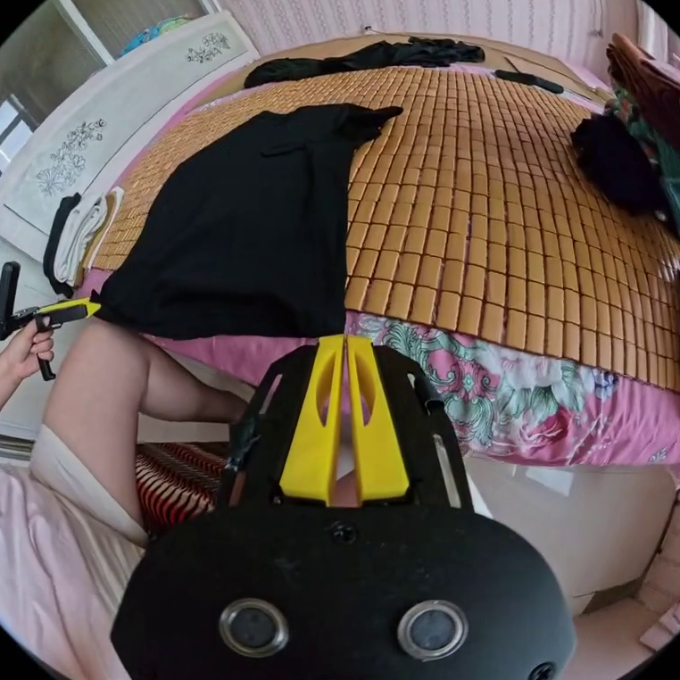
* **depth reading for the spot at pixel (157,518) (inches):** 9
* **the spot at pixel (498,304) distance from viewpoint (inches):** 8
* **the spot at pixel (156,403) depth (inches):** 16
